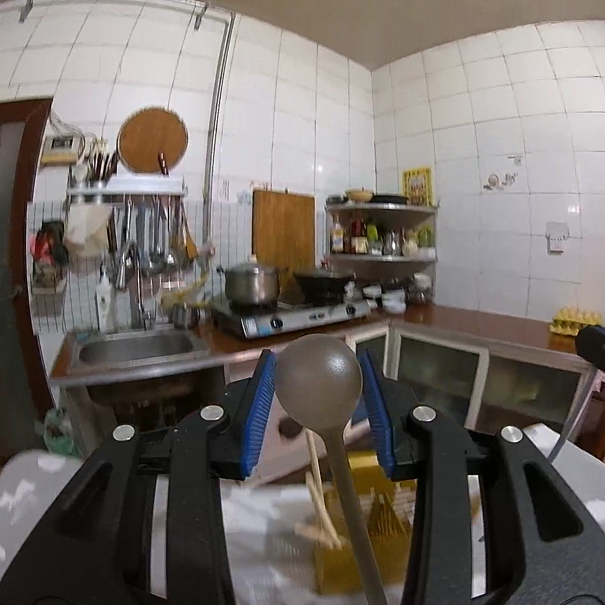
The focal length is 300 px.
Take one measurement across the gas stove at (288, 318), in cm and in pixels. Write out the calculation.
Physical size ≈ 64.6 cm
Endpoints: (213, 316), (349, 320)
Size in pixels = √((349 − 213)² + (320 − 316)²) = 136 px
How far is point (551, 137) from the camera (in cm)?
118.6
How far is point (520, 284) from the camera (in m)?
1.477
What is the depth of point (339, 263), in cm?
203.0
